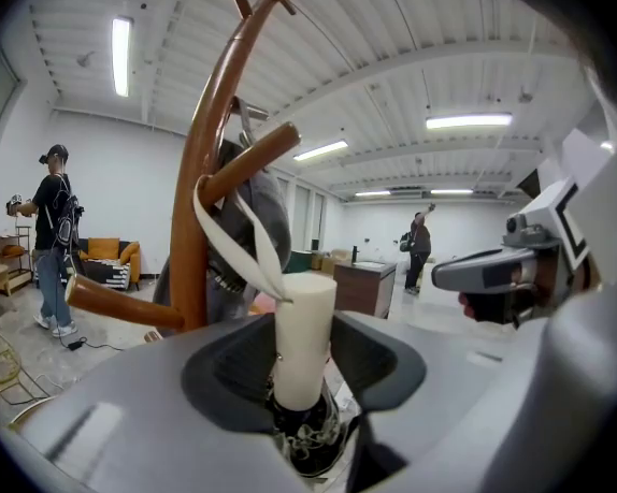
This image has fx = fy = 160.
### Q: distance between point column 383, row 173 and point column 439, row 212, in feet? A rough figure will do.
7 ft

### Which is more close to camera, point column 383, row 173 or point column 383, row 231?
point column 383, row 173

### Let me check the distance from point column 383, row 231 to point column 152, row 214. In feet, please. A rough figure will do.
19 ft

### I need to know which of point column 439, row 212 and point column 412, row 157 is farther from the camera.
point column 439, row 212

